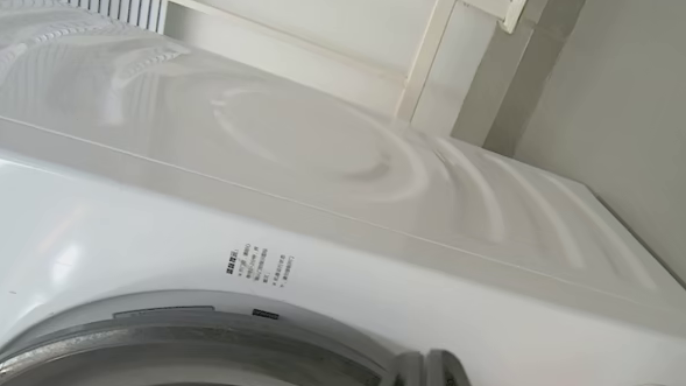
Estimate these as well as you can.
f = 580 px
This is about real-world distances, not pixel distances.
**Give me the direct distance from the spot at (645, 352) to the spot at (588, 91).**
My estimate is 26.2 inches.

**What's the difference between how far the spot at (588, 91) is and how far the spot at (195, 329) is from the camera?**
Around 24.9 inches, I think.

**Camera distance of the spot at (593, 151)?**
38.0 inches.

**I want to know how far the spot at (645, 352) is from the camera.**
About 19.6 inches from the camera.

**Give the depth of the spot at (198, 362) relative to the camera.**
I'd estimate 17.3 inches.

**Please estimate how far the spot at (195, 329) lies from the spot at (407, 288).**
Roughly 6.6 inches in a straight line.

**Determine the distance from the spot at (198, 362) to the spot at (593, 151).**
~30.5 inches

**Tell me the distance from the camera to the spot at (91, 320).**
Estimated at 17.0 inches.

